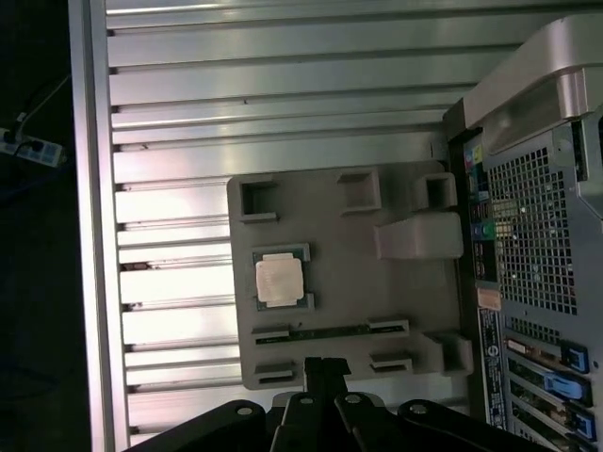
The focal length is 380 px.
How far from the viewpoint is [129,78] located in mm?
369

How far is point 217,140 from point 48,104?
1079 mm

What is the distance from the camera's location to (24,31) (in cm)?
115.2

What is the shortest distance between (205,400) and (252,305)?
0.105 metres

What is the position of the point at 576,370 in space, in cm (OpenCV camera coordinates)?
(17.1, 8.6, 22.8)

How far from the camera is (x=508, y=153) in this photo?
28.7cm

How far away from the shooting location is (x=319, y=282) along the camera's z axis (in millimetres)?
359

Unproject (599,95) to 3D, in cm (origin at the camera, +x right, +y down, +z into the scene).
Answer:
(17.1, -7.8, 21.1)

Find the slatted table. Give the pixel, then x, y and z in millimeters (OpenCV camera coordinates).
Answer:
(284, 93), at (-16, -138, 372)

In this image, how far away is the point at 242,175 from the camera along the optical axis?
1.212ft

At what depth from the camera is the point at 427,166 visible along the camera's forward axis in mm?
369

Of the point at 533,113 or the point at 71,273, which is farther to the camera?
the point at 71,273

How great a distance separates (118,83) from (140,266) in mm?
184

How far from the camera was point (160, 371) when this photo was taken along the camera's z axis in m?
0.359

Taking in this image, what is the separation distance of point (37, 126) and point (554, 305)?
137.0 cm

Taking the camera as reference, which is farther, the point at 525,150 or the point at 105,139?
the point at 105,139

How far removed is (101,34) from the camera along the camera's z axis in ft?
1.211
